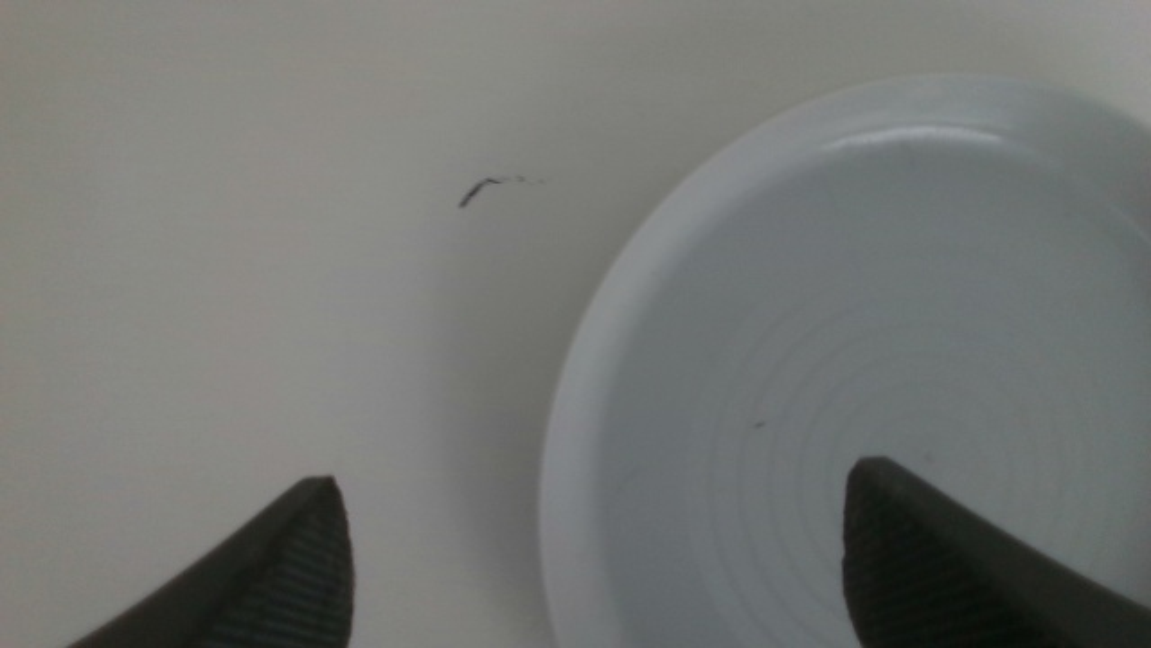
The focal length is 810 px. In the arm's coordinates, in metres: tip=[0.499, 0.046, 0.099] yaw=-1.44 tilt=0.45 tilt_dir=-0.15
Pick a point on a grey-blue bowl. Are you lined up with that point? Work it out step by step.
Grey-blue bowl: at (864, 342)
Spot straight below the gripper: (561, 466)
Error right in the image ≈ 0.075 m
Error up in the image ≈ 0.025 m
Image right, in the arm's axes = (cos(yaw), sin(yaw)) = (cos(-1.44), sin(-1.44)) = (0.130, -0.991)
Image up, in the arm's axes = (-sin(yaw), cos(yaw)) = (0.991, 0.130)
Move = error right × image right + error up × image up = 0.075 × (0.130, -0.991) + 0.025 × (0.991, 0.130) = (0.035, -0.071) m
Goal = tip + move = (0.499, 0.046) + (0.035, -0.071) = (0.534, -0.025) m
Length of the move = √(0.035² + (-0.071)²) = 0.079 m
Lined up (within 0.02 m)? 0.079 ≥ 0.02, so no
